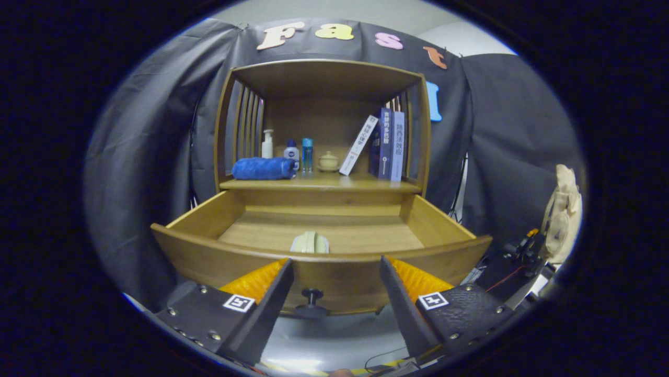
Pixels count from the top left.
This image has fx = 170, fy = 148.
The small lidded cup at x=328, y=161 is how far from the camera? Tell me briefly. Approximately 61.3 cm.
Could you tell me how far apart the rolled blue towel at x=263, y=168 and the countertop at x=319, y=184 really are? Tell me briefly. Estimated: 16.0 cm.
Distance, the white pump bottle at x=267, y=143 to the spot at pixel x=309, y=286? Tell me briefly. The distance is about 59.2 cm.
